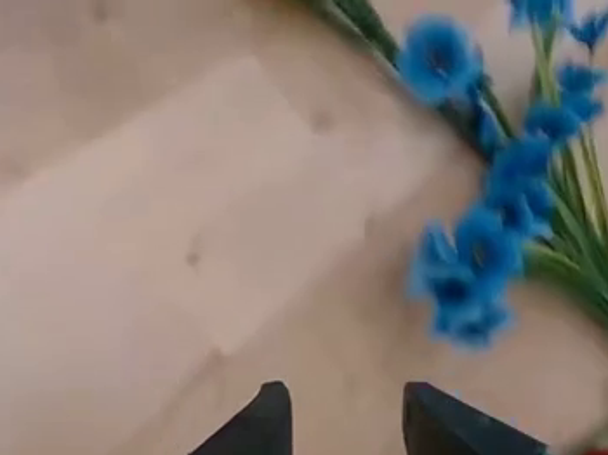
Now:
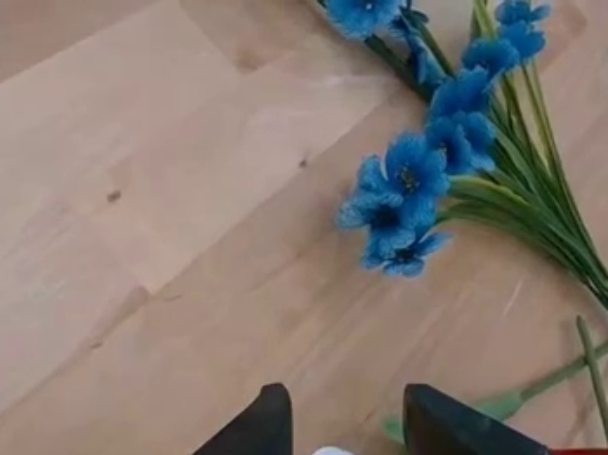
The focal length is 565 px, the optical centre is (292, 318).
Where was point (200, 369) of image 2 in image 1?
hidden
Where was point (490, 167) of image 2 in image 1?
[548, 234]
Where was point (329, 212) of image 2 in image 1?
[392, 275]
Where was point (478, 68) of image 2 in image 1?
[540, 134]
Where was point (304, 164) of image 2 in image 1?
[369, 226]
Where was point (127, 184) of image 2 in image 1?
[205, 249]
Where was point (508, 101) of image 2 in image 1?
[566, 169]
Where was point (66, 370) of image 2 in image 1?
[148, 437]
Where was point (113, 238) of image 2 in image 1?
[193, 303]
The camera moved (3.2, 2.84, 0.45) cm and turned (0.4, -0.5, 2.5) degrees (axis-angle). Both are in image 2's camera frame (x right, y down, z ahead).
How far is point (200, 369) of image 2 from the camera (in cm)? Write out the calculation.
Match in image 1: hidden, so can't triangulate
Depth ≈ 22.2 cm
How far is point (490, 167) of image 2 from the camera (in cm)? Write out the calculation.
Match in image 1: (548, 234)
Lens distortion: small
Corrected for the turn = (548, 234) rotated by (-0.4, 0.5, -2.5) degrees = (550, 226)
Disparity in x = 550 − 490 = 60 px
Pixels from centre = 550 − 292 = 258 px
Depth = (focal length × move right − pixels from centre × move ahead) ÷ disparity = (565 × 3.2 − 258 × 0.45) ÷ 60 = (1808 − 116.1) ÷ 60 = 1691.9 ÷ 60 = 28.2 cm
